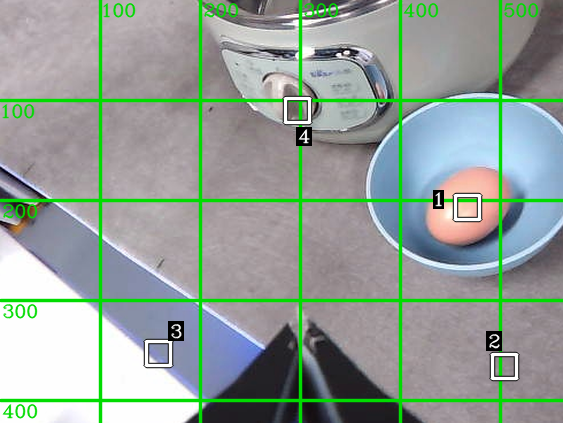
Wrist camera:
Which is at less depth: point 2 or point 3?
Going with point 2.
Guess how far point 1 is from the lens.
Around 12.5 inches.
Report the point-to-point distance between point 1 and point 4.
About 5.1 inches.
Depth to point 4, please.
14.0 inches from the camera.
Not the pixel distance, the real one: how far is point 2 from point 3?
I get 10.2 inches.
